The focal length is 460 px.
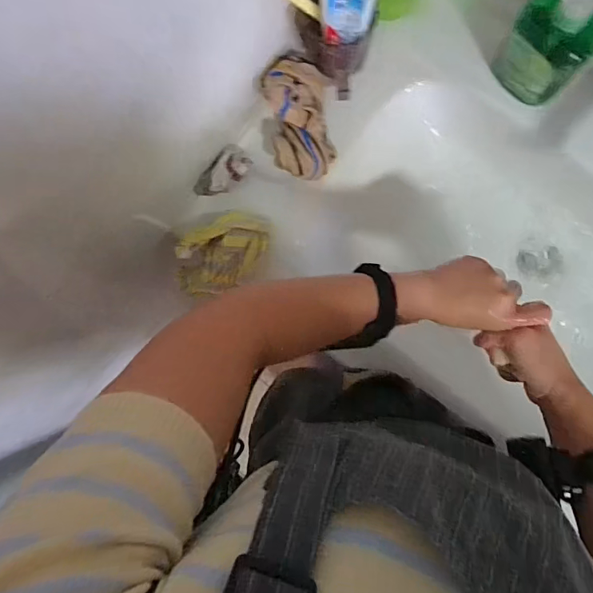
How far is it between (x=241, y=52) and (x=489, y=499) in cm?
43.3

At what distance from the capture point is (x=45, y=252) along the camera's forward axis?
416 millimetres

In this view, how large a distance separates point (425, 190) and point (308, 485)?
48.7 cm

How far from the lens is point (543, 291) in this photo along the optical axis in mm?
633

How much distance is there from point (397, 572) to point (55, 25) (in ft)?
1.14

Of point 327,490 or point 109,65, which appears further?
point 109,65

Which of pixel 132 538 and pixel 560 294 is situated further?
pixel 560 294

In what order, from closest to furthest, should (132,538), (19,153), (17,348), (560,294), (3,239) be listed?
(132,538), (19,153), (3,239), (17,348), (560,294)

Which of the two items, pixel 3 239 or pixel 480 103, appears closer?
pixel 3 239

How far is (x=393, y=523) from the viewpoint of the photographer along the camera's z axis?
9.50 inches

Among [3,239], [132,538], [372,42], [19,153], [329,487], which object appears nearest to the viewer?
[132,538]

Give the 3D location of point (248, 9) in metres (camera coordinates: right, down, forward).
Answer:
(-0.045, -0.268, 0.403)

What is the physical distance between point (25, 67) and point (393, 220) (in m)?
0.47

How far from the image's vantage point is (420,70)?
549 millimetres

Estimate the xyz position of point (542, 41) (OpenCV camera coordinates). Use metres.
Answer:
(0.240, -0.250, 0.417)

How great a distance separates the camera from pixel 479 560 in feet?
0.78

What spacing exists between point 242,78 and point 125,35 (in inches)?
7.42

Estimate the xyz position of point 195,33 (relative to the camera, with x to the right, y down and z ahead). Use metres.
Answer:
(-0.083, -0.218, 0.359)

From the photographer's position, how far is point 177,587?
0.658 ft

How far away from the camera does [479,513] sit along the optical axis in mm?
259

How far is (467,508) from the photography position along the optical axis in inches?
10.19

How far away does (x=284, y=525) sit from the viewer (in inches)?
8.92

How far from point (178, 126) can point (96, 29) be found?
147mm
